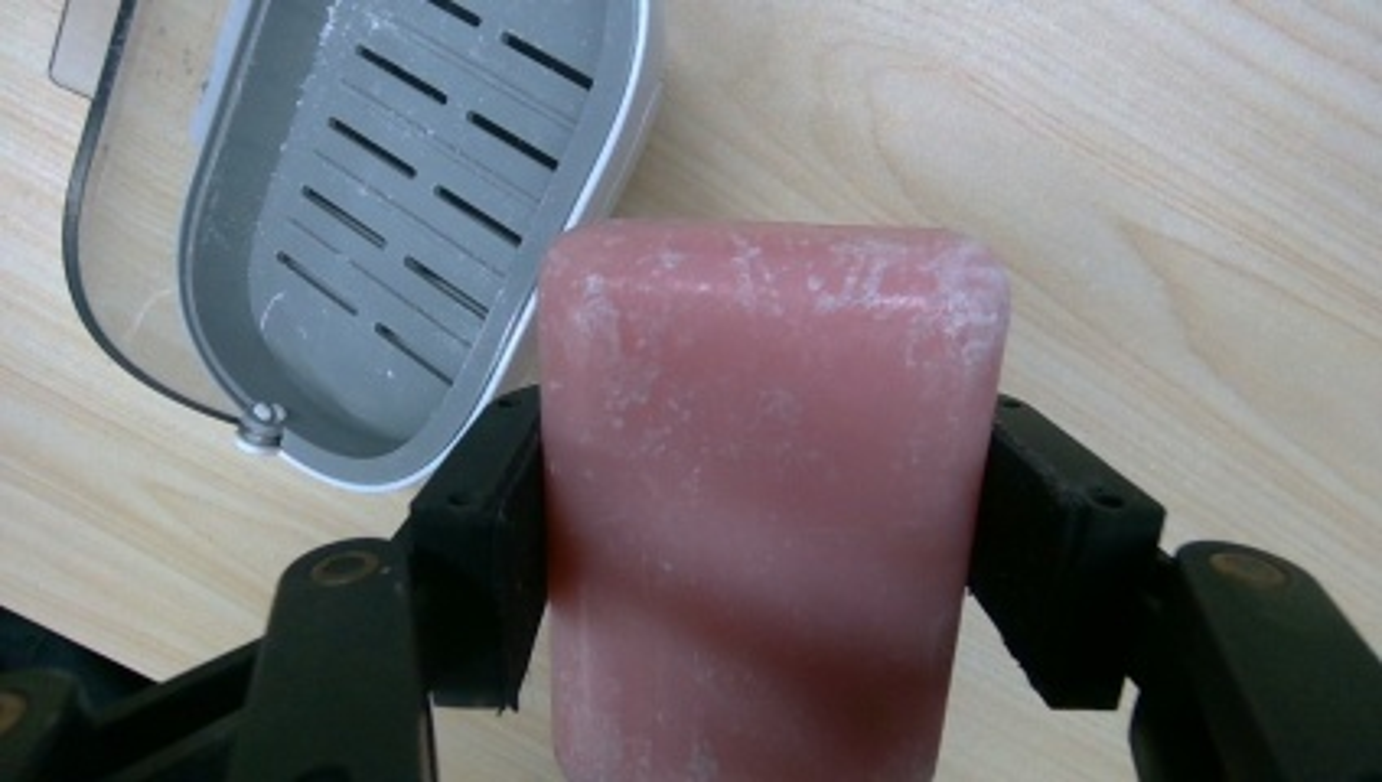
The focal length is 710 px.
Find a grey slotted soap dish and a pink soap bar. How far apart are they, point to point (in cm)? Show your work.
Grey slotted soap dish: pixel (428, 122), depth ~ 14.6 cm
Pink soap bar: pixel (770, 353), depth ~ 7.4 cm
Difference across the image ~ 8.1 cm
Depth difference = 14.6 - 7.4 = 7.2 cm
Straight-line distance = sqrt(difference across the image**2 + depth difference**2) = sqrt(8.1**2 + 7.2**2) = 10.8 cm
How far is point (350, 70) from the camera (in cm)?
15.0
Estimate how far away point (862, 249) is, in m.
0.074
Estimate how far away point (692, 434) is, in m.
0.077
